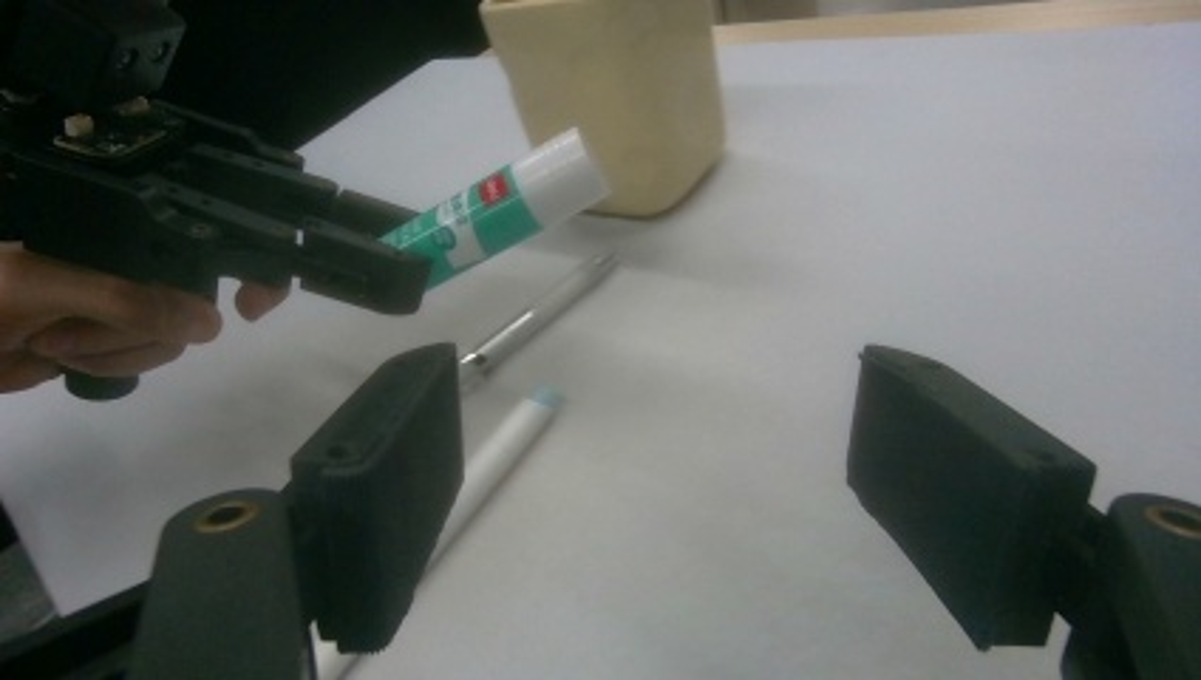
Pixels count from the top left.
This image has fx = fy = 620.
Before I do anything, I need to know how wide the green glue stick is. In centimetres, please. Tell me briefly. To grasp the green glue stick, the gripper must open about 2.5 cm.
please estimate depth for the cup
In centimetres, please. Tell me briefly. The cup lies at roughly 25.8 cm from the camera.
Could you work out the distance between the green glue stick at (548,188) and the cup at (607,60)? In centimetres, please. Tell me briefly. Going straight from the green glue stick at (548,188) to the cup at (607,60) covers 9.1 cm.
